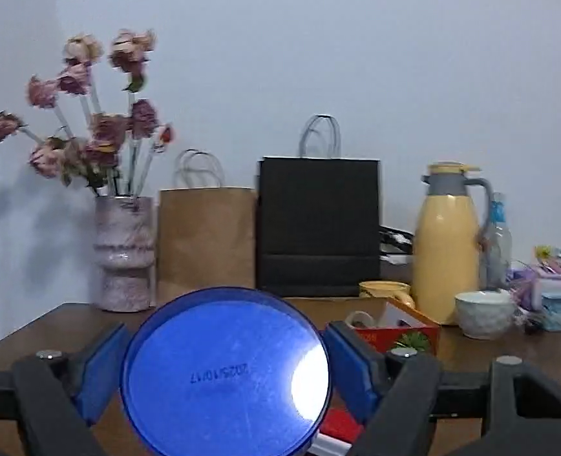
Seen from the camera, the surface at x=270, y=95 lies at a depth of 107cm.
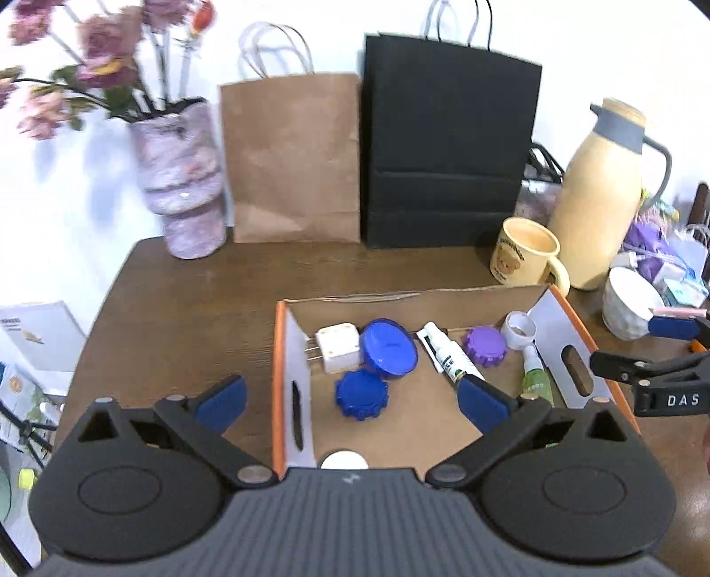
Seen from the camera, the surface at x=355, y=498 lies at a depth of 5cm.
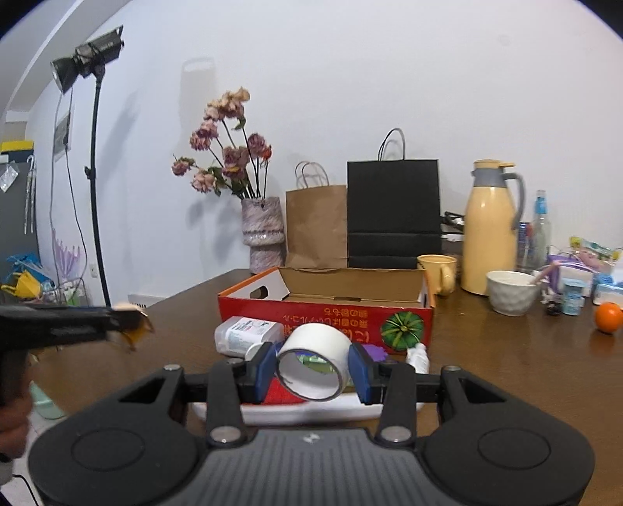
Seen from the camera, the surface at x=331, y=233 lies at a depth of 83cm.
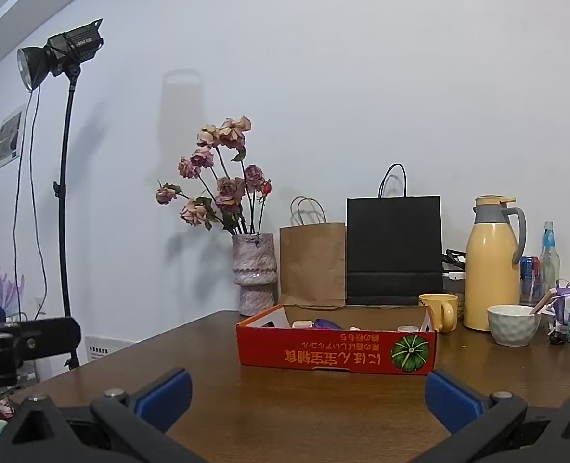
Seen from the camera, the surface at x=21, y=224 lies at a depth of 161cm.
